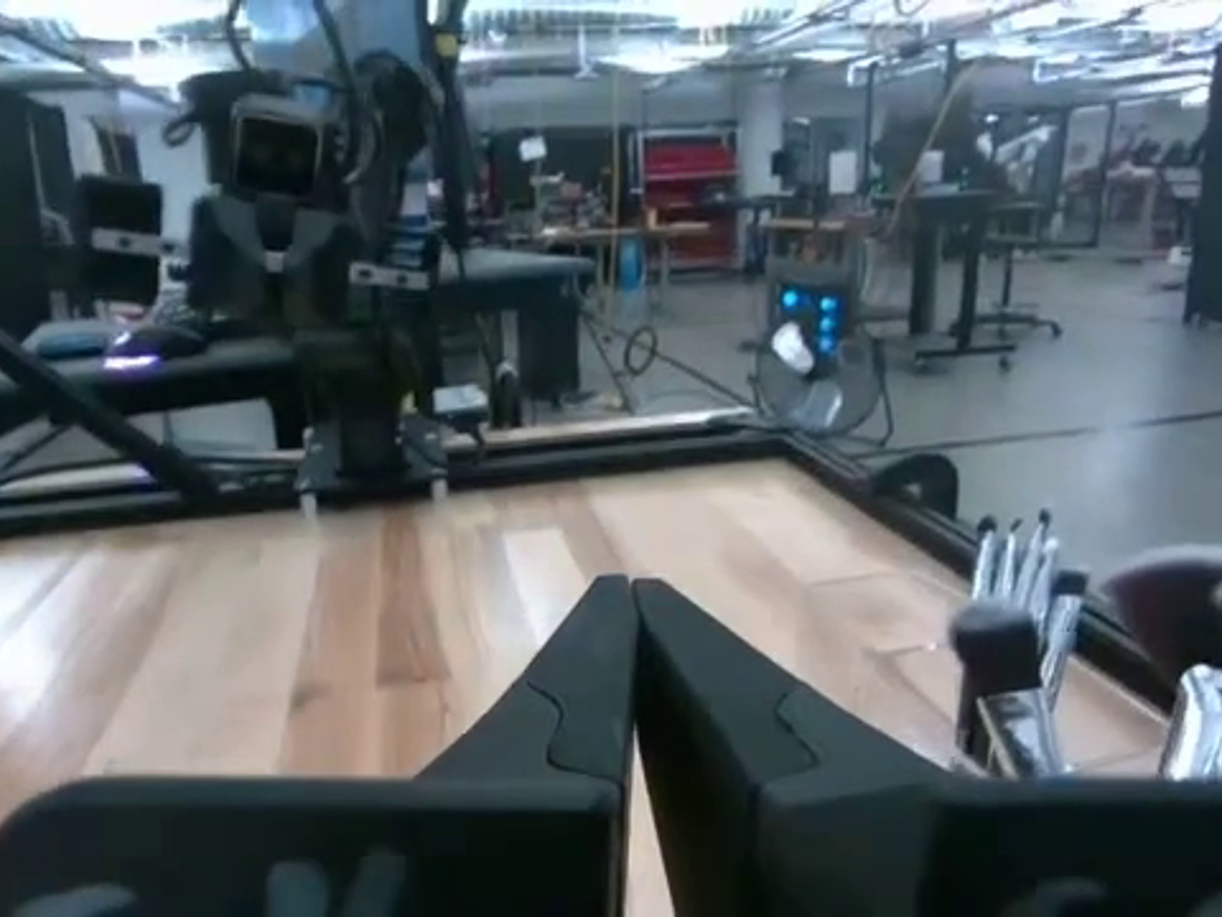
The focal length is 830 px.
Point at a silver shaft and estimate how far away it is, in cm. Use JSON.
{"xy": [1019, 724], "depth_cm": 22.0}
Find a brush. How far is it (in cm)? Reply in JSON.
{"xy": [991, 627], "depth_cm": 22.3}
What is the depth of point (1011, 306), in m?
4.496
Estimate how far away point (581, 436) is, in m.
0.776
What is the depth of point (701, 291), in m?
4.537
